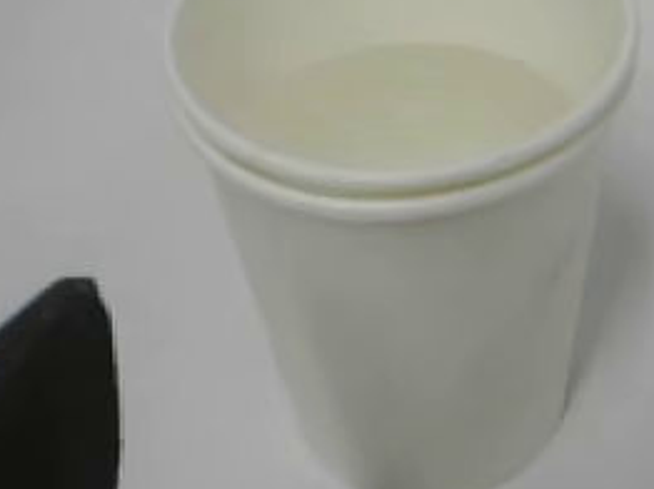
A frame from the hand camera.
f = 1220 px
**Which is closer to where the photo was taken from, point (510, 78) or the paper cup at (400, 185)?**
The paper cup at (400, 185).

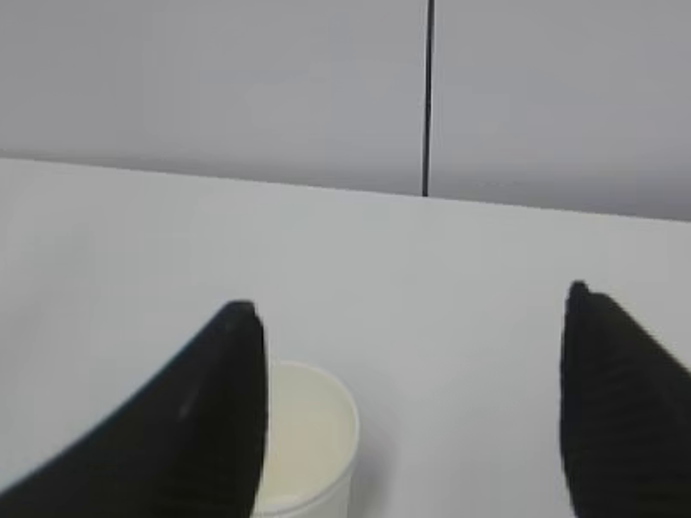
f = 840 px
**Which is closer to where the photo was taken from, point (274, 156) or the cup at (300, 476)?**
The cup at (300, 476).

